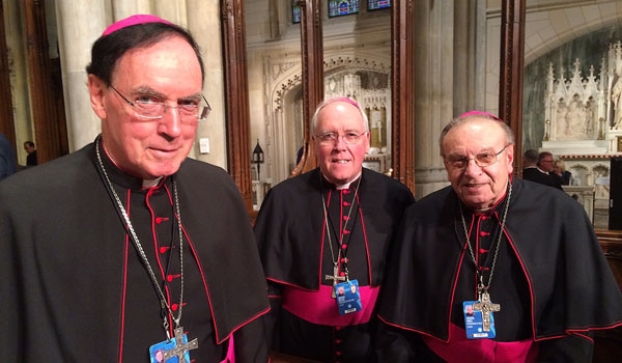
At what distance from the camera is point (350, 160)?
7.04 feet

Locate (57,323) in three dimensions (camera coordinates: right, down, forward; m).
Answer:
(-0.70, 0.39, 1.10)

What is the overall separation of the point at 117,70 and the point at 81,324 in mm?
728

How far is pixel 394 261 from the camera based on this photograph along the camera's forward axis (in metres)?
1.96

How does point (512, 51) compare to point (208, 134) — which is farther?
point (208, 134)

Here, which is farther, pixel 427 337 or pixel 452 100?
pixel 452 100

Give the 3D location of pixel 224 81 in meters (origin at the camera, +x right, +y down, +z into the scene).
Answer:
(-1.01, -1.17, 4.66)

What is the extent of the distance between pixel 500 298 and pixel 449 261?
0.82 ft

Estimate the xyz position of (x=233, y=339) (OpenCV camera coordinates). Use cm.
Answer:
(-31, 63, 159)

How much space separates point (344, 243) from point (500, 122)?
100 cm

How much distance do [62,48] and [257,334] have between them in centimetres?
336

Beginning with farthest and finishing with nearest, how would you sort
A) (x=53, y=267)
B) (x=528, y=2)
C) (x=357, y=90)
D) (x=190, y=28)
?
(x=357, y=90)
(x=528, y=2)
(x=190, y=28)
(x=53, y=267)

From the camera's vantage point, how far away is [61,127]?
617 cm

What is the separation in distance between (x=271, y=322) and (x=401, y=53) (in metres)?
3.23

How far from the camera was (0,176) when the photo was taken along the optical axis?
7.29 ft

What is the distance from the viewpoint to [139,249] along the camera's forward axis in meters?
1.28

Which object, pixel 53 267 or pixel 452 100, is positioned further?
pixel 452 100

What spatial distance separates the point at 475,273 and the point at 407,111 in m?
2.93

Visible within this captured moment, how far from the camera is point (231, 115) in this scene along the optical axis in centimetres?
466

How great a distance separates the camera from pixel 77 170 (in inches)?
49.1

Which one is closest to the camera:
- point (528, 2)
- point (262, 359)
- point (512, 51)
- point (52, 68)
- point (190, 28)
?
point (262, 359)

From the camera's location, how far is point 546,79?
29.2 ft

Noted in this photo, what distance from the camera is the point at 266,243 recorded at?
235 cm
